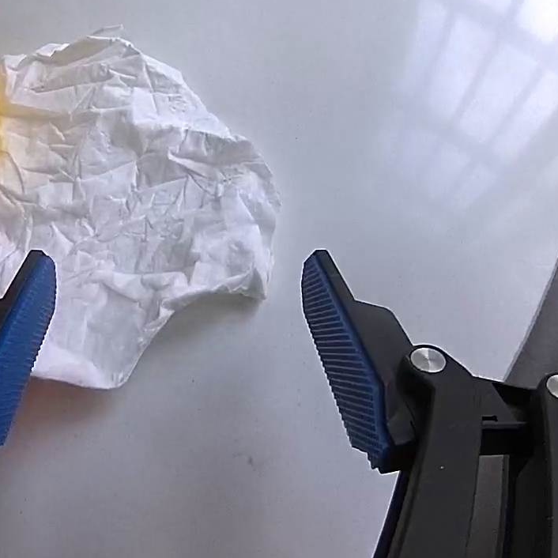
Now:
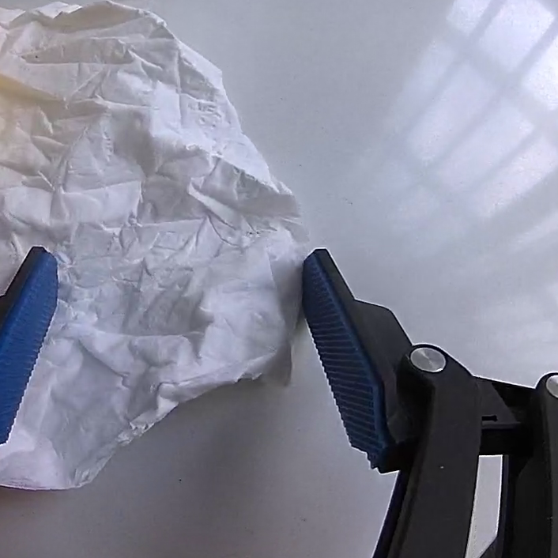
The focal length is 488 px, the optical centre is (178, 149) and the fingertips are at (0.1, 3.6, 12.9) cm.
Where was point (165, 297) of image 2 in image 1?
[166, 244]
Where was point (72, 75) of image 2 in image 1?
[71, 95]
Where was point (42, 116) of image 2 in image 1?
[54, 129]
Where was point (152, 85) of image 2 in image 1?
[130, 91]
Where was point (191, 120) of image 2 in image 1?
[165, 110]
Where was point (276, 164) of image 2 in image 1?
[236, 126]
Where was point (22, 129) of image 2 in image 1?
[41, 141]
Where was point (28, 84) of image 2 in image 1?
[39, 108]
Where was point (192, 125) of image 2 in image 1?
[166, 113]
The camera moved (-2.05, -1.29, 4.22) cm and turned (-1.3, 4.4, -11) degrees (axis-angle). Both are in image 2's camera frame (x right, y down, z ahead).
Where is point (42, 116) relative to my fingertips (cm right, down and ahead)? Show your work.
In image 1: (54, 129)
Lens distortion: small
With the camera's turn undone = (54, 129) rotated by (1.3, -4.4, 11) degrees = (21, 90)
Parallax in y = 90 - 116 = -26 px
Pixels from centre = 90 - 149 = -59 px
Depth = (focal length * move down - pixels from centre * move ahead) / parallax = (488 * (-1.29) - (-59) * 4.22) / (-26) = (-629.52 - (-248.98)) / (-26) = -380.54 / (-26) = 14.6 cm
Right of the camera = (x - centre x) * depth / focal length = (42 - 178) * 14.6 / 488 = -4.1 cm
Down from the camera = (y - centre y) * depth / focal length = (116 - 149) * 14.6 / 488 = -1.0 cm
From the fingertips = (right, down, depth) - fingertips = (-4.1, -1.0, 14.6) - (0.1, 3.6, 12.9) = (-4.2, -4.6, 1.7) cm
Between the fingers? no
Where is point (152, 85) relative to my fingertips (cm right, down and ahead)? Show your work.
In image 1: (130, 91)
Lens distortion: small
With the camera's turn undone = (130, 91) rotated by (1.3, -4.4, 11) degrees = (105, 67)
Parallax in x = 105 - 152 = -47 px
Pixels from centre = 105 - 178 = -73 px
Depth = (focal length * move right - pixels from centre * move ahead) / parallax = (488 * (-2.05) - (-73) * 4.22) / (-47) = (-1000.4 - (-308.06)) / (-47) = -692.34 / (-47) = 14.7 cm
Right of the camera = (x - centre x) * depth / focal length = (152 - 178) * 14.7 / 488 = -0.8 cm
Down from the camera = (y - centre y) * depth / focal length = (85 - 149) * 14.7 / 488 = -1.9 cm
From the fingertips = (right, down, depth) - fingertips = (-0.8, -1.9, 14.7) - (0.1, 3.6, 12.9) = (-0.9, -5.5, 1.8) cm
Between the fingers? no
